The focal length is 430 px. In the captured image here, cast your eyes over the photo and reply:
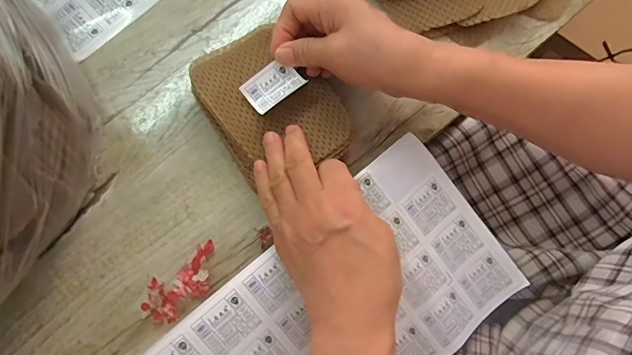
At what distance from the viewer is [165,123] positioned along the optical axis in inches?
14.97

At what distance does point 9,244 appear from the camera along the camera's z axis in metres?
0.278

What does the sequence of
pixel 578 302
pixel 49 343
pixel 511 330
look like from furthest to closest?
pixel 511 330 → pixel 49 343 → pixel 578 302

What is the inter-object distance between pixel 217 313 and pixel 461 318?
0.653 ft

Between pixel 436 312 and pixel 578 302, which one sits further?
pixel 436 312

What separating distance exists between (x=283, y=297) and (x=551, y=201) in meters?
0.255

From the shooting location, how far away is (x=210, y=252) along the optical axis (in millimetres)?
351

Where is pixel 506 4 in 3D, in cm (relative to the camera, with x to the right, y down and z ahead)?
(17.1, -15.5, 38.9)

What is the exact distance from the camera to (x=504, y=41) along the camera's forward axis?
0.406 metres

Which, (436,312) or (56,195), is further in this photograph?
(436,312)

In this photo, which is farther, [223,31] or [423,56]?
[223,31]

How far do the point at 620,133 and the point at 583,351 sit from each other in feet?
0.554

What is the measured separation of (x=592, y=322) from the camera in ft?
0.777

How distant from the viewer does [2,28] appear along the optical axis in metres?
0.274

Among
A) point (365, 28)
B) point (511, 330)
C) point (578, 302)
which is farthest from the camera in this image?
point (511, 330)

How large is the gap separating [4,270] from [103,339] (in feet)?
0.313

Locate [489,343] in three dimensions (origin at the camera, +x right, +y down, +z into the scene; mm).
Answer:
(149, 143, 374)

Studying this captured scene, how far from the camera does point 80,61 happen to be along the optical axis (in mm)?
386

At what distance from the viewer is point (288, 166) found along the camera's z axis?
303 mm

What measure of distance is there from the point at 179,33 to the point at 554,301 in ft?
1.364

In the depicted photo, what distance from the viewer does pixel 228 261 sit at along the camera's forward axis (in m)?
0.350

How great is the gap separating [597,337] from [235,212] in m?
0.258

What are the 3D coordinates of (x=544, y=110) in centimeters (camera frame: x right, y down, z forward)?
(16.5, -4.8, 31.3)
